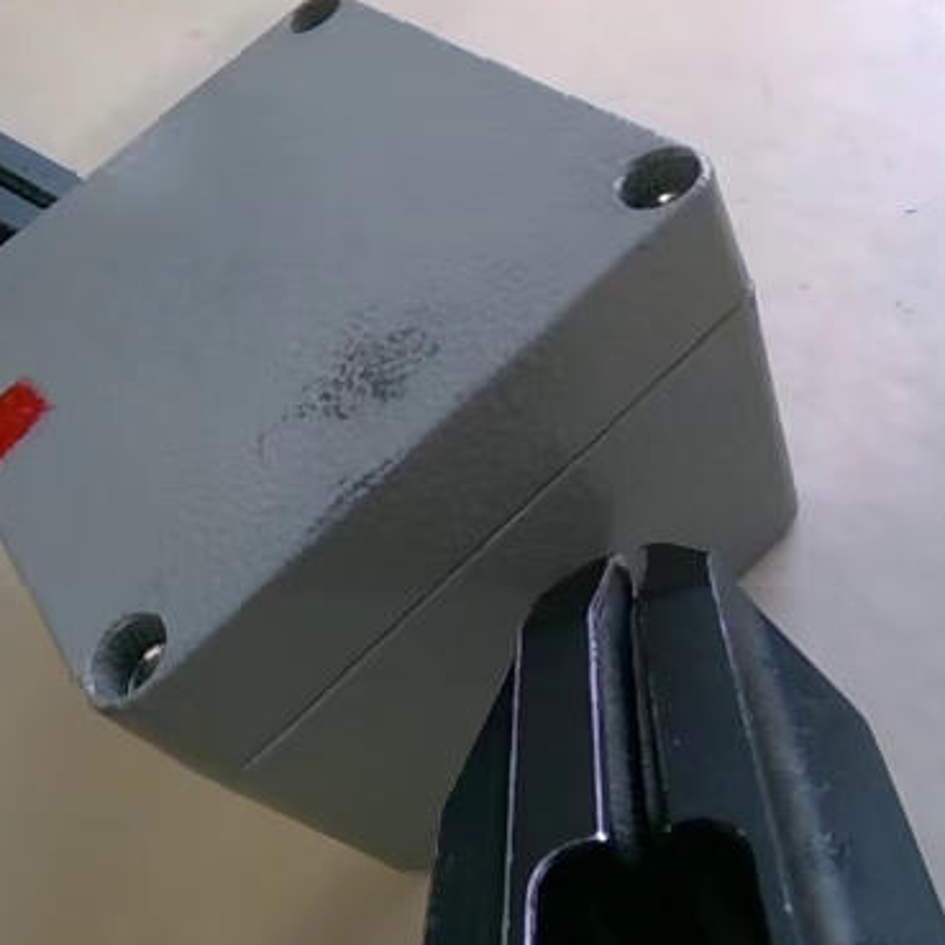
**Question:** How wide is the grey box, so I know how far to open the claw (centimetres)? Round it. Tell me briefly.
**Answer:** It measures about 7 cm.

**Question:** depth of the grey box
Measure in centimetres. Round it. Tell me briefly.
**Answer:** Roughly 9 cm.

